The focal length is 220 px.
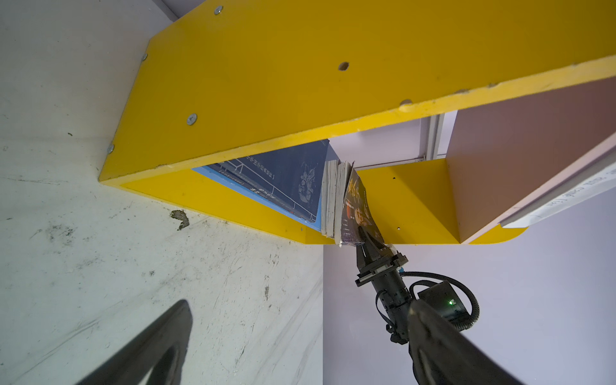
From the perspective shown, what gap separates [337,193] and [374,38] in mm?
309

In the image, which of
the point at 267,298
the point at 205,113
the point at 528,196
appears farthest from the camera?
the point at 267,298

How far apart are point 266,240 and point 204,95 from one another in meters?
0.354

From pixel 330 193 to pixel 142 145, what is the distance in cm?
30.3

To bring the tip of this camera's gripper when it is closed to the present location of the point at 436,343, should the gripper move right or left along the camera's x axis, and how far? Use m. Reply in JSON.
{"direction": "right", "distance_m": 0.049}

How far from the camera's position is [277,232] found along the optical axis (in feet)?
1.694

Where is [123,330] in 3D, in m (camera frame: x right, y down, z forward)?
(-0.199, 0.146, 0.239)

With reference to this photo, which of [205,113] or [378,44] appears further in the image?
[205,113]

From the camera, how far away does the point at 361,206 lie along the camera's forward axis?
472 mm

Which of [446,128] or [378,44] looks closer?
[378,44]

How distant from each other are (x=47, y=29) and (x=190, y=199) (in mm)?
210

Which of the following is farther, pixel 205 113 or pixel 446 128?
pixel 446 128

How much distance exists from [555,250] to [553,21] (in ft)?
2.613

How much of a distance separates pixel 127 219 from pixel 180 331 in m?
0.232

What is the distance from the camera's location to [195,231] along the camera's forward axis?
33.2 cm

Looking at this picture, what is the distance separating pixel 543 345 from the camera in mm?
550

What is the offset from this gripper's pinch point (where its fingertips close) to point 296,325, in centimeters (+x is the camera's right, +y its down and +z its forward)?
(-1.5, 28.3, 47.4)

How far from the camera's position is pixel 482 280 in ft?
2.083

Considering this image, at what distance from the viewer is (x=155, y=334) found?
2.83 inches

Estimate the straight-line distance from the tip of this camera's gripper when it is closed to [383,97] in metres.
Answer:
0.105

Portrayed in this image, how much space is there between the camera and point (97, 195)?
231 millimetres

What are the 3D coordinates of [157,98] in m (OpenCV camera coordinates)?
(-0.154, -0.091, 0.229)

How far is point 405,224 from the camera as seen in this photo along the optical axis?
54.1 centimetres

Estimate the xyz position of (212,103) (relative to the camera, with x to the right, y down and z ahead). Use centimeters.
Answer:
(-7.5, -6.7, 17.9)

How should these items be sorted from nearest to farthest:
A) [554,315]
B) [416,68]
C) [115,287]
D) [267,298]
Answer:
[416,68], [115,287], [267,298], [554,315]

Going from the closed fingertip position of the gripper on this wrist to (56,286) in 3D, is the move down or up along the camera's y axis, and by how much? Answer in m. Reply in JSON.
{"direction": "down", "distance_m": 0.033}

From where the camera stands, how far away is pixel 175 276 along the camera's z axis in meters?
0.297
